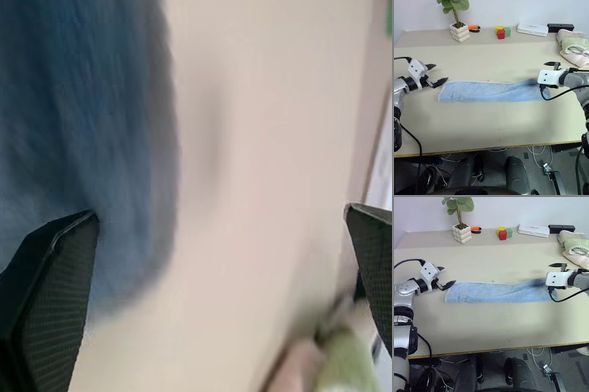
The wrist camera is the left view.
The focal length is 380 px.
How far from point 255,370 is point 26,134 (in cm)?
27.9

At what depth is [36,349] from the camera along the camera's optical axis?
0.061 meters

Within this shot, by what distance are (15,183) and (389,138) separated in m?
0.455

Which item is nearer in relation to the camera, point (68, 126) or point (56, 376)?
point (56, 376)

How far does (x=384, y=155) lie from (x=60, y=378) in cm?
46.2

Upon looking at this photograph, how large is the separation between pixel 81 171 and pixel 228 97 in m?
0.104

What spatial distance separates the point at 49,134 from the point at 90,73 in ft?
0.060

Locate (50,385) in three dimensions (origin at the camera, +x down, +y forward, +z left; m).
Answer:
(0.033, 0.065, 0.025)

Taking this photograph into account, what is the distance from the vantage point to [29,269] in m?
0.065

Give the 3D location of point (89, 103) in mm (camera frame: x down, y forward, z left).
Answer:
(-24, 95, 27)

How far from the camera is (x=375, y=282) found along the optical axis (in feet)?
0.289

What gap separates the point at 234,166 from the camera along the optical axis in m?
0.201

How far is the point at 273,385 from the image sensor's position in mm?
289

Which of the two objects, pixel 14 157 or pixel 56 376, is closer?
pixel 56 376

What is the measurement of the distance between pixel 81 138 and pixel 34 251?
0.122ft

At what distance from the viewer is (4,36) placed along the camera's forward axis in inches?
3.21

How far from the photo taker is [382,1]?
0.383m

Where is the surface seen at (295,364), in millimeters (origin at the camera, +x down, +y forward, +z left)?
(131, 297, -77)

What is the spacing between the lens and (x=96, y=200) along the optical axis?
103 millimetres

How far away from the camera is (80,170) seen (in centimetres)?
9.9

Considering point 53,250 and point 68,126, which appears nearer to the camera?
point 53,250
